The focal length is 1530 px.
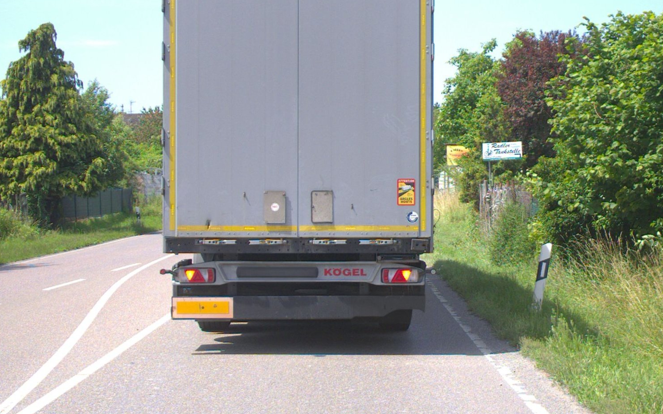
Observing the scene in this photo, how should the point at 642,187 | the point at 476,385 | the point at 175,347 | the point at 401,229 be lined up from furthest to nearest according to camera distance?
the point at 642,187, the point at 175,347, the point at 401,229, the point at 476,385

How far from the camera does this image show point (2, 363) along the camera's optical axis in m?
14.0

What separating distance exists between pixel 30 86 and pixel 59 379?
44150 mm

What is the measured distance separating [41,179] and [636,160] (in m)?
36.6

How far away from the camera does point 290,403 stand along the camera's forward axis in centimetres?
1119

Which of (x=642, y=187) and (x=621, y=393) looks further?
(x=642, y=187)

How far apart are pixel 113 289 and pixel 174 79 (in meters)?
8.87

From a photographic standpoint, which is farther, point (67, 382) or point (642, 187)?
point (642, 187)

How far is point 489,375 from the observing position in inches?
512

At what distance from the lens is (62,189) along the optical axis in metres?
54.5

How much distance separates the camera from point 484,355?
14.6 metres

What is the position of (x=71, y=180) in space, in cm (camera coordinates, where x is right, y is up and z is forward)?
(-929, 94, 5464)

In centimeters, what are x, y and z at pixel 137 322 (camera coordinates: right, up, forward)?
(-231, -137, 1819)

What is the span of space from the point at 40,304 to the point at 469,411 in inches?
451

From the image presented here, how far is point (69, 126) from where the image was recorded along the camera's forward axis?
55163 mm

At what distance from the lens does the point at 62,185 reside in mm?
54462

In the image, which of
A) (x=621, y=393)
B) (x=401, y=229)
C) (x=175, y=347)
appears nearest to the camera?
(x=621, y=393)

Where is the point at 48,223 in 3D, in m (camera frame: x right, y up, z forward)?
(-9.59, -0.55, 51.90)

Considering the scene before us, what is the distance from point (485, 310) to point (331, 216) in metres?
5.93

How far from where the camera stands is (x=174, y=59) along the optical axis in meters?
16.1

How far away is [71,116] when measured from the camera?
55.4m

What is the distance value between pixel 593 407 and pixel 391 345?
5.02 metres

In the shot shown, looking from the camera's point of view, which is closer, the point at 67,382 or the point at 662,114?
the point at 67,382
